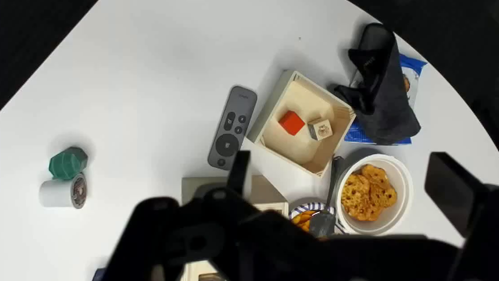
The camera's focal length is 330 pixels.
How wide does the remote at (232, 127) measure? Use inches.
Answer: 1.8 in
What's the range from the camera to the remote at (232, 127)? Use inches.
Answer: 21.6 in
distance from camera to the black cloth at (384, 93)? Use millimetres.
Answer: 556 mm
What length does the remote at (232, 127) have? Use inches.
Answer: 5.6 in
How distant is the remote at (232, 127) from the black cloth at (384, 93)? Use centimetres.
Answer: 26.2 cm
